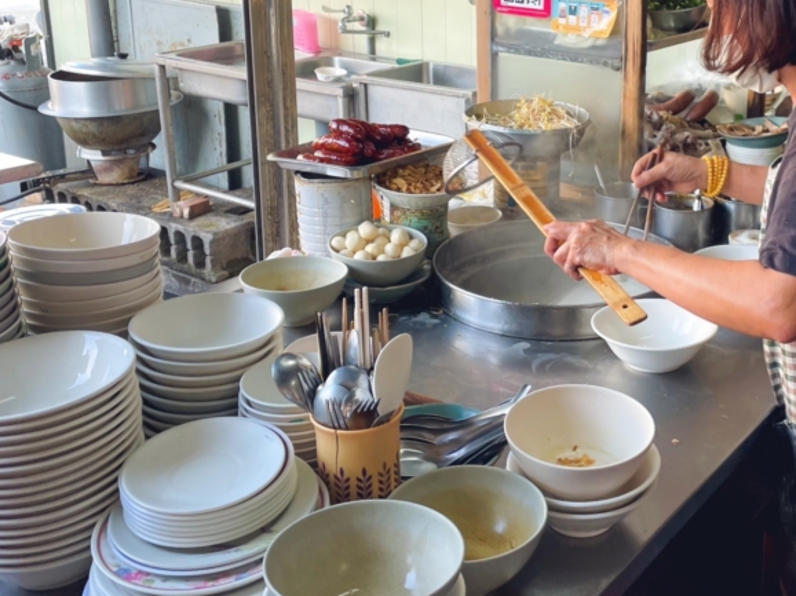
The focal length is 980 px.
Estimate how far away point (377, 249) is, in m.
2.027
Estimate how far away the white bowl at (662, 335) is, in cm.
188.8
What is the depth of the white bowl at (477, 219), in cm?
239.8
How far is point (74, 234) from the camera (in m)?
1.611
